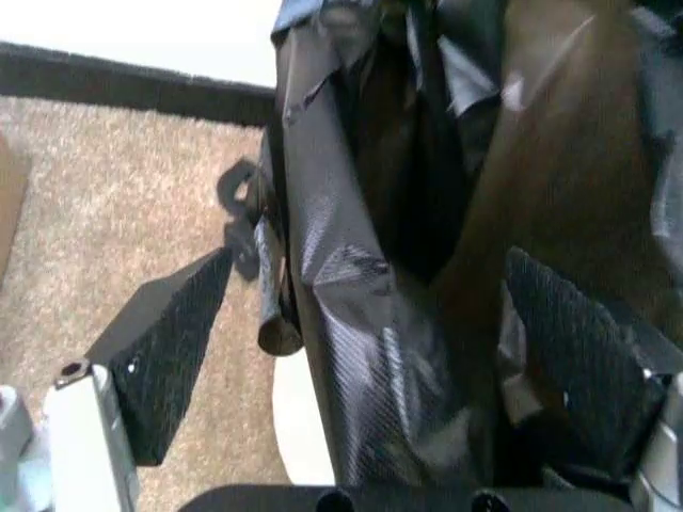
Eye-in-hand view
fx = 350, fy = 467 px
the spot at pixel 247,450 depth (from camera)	33 centimetres
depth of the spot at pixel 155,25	36 centimetres
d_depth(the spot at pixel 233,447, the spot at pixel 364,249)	23 centimetres
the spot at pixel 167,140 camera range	42 centimetres
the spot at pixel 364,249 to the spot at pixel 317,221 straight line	2 centimetres
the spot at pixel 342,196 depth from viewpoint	11 centimetres
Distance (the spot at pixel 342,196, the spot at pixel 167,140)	38 centimetres
